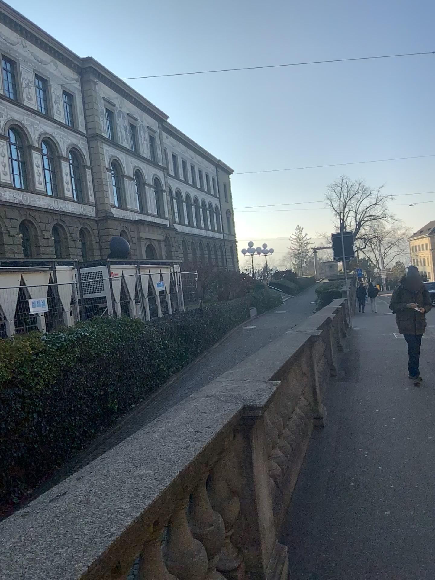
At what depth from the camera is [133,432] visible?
178 cm

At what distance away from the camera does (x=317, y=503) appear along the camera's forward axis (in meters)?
3.45

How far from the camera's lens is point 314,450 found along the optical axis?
4.61 m

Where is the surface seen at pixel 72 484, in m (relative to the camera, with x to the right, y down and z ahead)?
(-0.39, 0.55, 1.31)

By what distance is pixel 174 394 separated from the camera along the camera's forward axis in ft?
8.00

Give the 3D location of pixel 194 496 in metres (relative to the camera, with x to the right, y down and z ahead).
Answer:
(-0.09, 0.85, 1.92)

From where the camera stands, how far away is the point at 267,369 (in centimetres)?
319

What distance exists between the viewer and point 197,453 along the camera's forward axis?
63.6 inches

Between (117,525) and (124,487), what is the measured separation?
191 mm

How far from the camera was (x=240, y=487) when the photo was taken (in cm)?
232

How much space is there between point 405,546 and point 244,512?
1237 millimetres

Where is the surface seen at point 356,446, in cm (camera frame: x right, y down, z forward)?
(135, 158, 468)

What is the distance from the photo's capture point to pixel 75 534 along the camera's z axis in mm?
1045

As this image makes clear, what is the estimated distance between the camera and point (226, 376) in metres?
2.82
